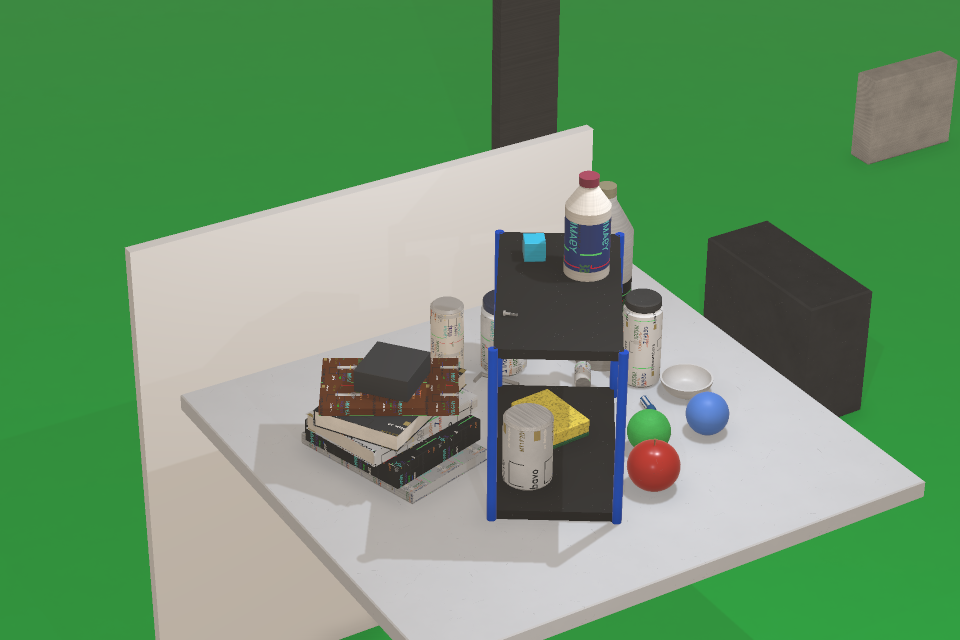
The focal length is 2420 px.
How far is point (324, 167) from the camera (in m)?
6.042
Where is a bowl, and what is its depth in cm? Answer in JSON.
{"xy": [686, 380], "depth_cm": 382.7}
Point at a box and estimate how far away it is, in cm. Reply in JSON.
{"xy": [392, 371], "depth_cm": 355.4}
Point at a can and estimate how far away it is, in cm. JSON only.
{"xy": [527, 446], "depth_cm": 350.1}
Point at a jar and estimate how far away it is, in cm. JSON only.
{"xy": [643, 336], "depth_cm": 376.4}
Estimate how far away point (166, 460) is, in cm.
401.7
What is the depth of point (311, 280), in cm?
400.9
